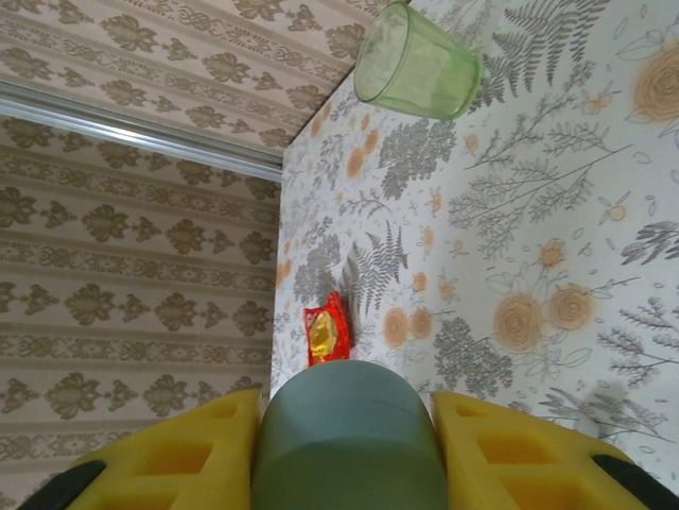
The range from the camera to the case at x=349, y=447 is 7.2 centimetres.
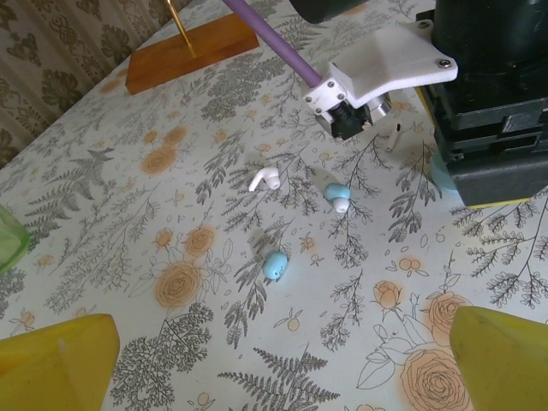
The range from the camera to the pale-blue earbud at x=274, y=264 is 24.2 centimetres.
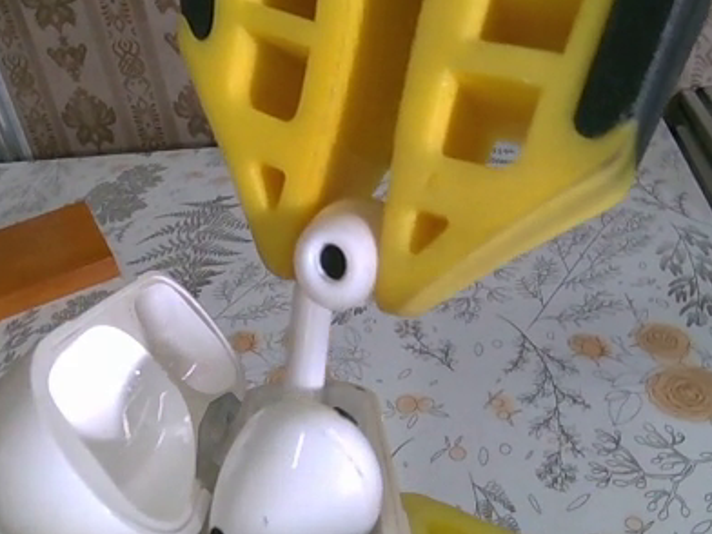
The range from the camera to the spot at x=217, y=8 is 9.2 centimetres.
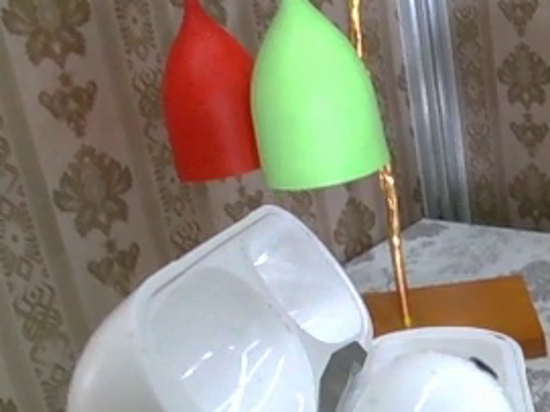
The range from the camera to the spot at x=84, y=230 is 65.4 centimetres.
